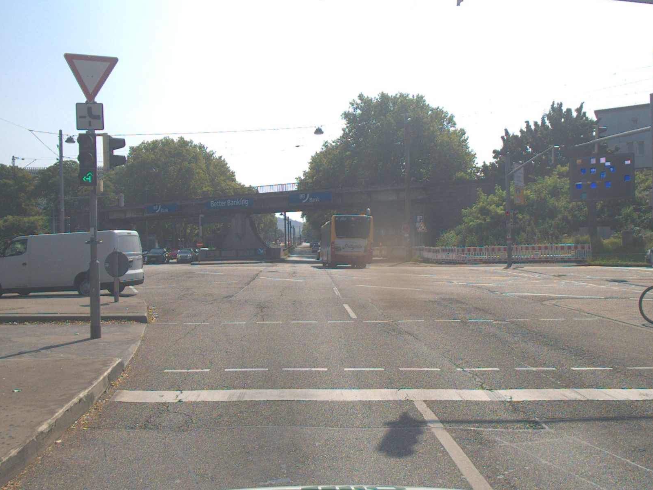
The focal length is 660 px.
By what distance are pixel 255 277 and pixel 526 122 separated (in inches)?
2213

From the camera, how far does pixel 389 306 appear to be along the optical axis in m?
16.2

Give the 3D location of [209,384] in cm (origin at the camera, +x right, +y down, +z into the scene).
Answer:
(-127, 145, 715)

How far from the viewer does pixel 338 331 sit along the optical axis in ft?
37.8

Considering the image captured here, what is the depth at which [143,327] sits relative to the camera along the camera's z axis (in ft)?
40.0

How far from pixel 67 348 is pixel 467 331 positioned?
21.4ft

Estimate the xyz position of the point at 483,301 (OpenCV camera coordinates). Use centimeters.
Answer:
(404, 139, 1699)

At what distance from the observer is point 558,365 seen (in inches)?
325

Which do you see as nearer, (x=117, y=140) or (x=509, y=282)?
(x=117, y=140)

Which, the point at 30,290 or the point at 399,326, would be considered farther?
the point at 30,290

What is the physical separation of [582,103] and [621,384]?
69.7 metres

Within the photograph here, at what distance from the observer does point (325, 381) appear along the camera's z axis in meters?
7.36

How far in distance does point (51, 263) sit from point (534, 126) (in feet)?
211

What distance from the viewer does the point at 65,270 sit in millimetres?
19470

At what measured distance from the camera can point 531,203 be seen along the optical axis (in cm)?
4887

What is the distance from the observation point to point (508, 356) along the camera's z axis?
29.4 feet

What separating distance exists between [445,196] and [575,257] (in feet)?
59.4

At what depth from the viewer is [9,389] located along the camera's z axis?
621cm

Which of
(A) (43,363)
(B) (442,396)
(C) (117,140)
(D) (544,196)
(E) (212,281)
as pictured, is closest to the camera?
(B) (442,396)

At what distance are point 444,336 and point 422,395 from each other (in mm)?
4535

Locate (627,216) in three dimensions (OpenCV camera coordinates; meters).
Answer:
(19.53, -1.78, 43.00)

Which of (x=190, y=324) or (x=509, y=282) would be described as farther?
(x=509, y=282)

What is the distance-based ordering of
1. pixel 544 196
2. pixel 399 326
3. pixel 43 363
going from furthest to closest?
pixel 544 196, pixel 399 326, pixel 43 363
